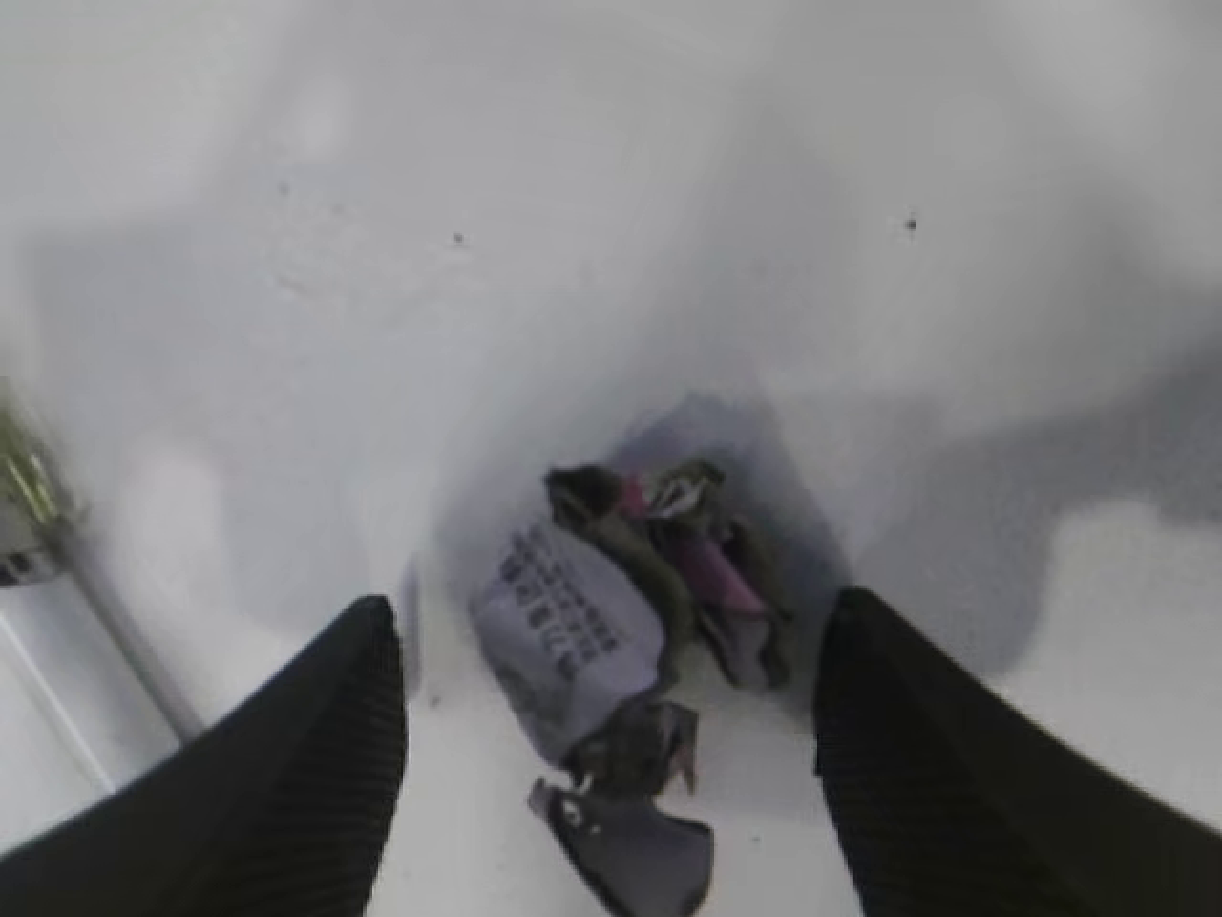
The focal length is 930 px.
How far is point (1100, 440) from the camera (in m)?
0.11
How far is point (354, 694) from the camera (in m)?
0.10
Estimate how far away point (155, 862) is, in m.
0.07
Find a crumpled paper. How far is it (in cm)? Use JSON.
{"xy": [613, 633], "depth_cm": 9.8}
